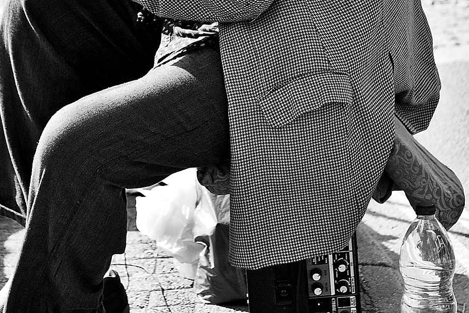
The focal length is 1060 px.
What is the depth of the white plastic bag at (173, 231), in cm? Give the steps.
Edges: (183, 170), (191, 280)
Actual span: about 30.3 cm
Span in the image = sqrt((191 - 183)^2 + (280 - 170)^2) = 110 px
Depth = focal length * actual span / span in the image = 1060 * 30.3 / 110 = 292.0 cm
